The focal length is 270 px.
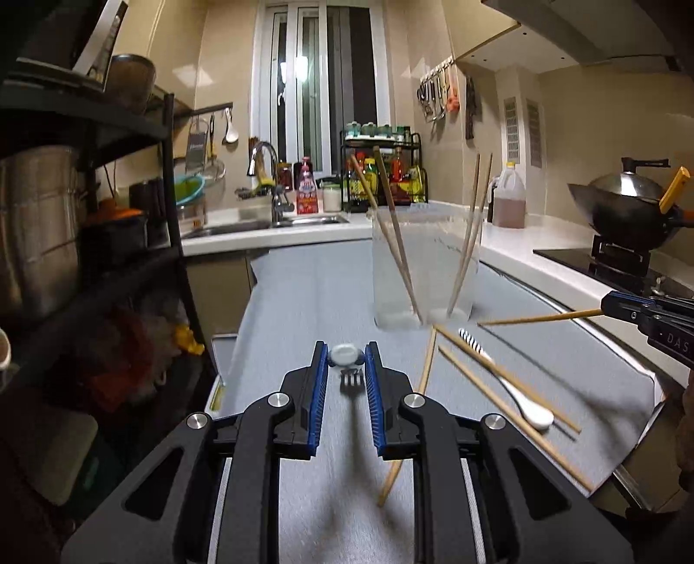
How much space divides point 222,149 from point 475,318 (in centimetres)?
136.2

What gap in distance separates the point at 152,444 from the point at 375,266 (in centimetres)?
65.2

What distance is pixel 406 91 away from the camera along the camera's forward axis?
1200 millimetres

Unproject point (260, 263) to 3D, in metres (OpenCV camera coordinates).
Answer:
(-0.263, -0.057, 0.777)

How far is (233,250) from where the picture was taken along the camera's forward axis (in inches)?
30.73

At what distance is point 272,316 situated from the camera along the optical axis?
395 millimetres

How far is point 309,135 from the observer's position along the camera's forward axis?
1314 millimetres

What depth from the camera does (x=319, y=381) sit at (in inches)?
3.61

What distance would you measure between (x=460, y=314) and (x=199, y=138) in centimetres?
142.9

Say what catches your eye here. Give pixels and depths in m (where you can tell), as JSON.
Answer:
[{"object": "white spoon", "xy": [521, 397], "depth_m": 0.196}, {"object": "clear plastic cup", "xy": [427, 269]}, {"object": "white-handled fork", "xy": [347, 360]}, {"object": "stove", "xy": [620, 272]}]

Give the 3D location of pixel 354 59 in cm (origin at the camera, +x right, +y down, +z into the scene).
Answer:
(4.2, -130.2, 115.9)

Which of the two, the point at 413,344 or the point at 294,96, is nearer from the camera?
the point at 413,344

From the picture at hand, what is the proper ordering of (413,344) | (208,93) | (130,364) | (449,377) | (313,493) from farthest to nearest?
(208,93) > (130,364) > (413,344) > (449,377) > (313,493)

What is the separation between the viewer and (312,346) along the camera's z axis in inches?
12.48

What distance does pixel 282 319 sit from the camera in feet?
1.26

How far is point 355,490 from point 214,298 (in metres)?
0.82

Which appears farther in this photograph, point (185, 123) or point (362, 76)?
point (362, 76)

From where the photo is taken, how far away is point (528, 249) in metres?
0.54
